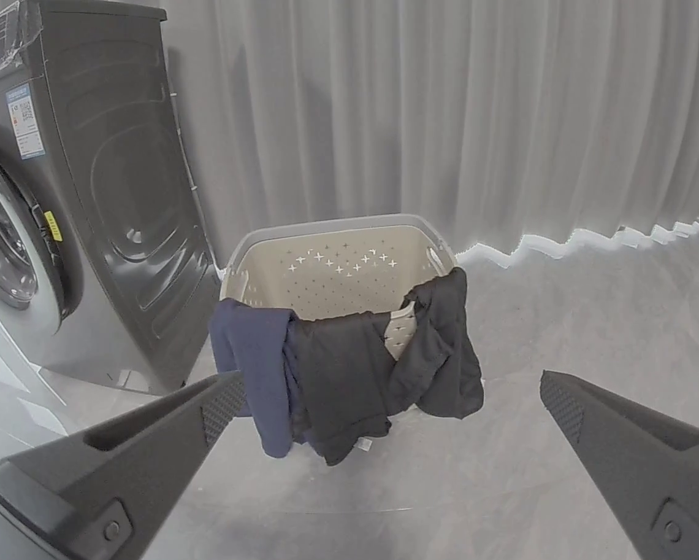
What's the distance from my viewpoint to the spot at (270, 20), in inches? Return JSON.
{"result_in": 26.5}
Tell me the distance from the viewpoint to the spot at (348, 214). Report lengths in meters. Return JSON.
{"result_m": 0.984}
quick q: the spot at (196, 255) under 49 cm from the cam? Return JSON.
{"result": false}
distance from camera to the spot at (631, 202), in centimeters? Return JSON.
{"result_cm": 96.0}
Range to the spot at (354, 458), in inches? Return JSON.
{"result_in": 24.2}
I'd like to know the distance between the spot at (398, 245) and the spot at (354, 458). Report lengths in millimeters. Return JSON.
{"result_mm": 450}
